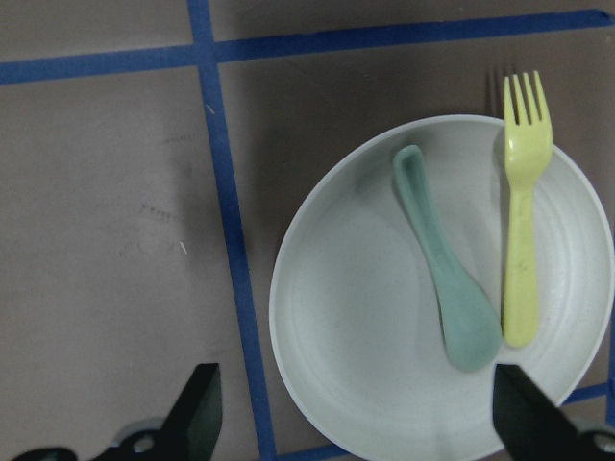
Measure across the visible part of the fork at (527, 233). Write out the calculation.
True size ≈ 15.8 cm
Edges: (527, 344), (528, 75)
Size in the image = √((528 − 527)² + (344 − 75)²) = 269 px
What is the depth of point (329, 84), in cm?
24.1
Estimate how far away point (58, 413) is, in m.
0.263
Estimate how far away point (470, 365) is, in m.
0.284
